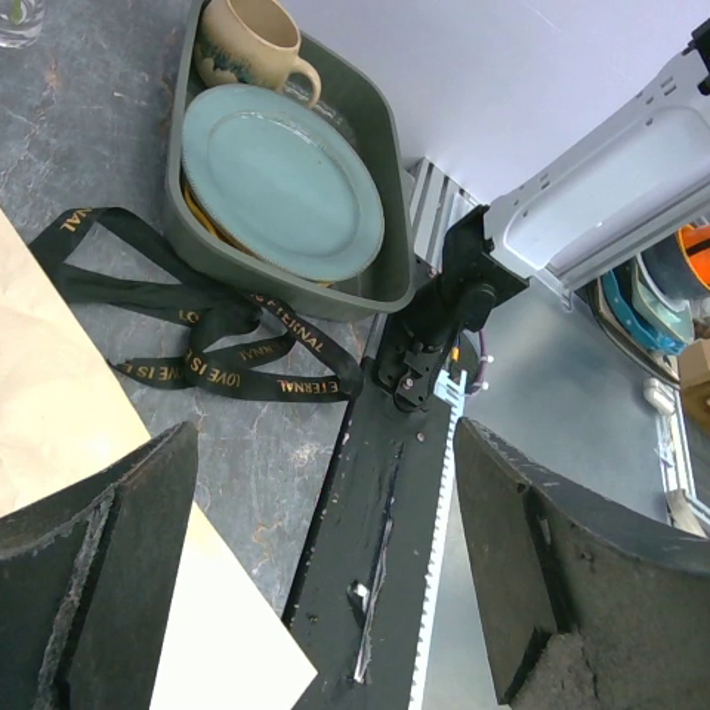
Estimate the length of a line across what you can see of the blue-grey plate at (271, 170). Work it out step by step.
Physical size ≈ 21.8 cm
Edge pixels: (193, 101), (369, 263)
Apparent size = √((369 - 193)² + (263 - 101)²) = 239 px
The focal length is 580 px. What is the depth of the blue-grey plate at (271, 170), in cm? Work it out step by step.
Distance from the camera = focal length · physical size / apparent size = 580 · 21.8 / 239 = 52.9 cm
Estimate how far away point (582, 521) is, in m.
0.082
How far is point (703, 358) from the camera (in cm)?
276.8
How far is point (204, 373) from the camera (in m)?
0.431
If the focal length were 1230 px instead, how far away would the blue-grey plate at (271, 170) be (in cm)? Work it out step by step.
Distance from the camera = focal length · physical size / apparent size = 1230 · 21.8 / 239 = 112.2 cm
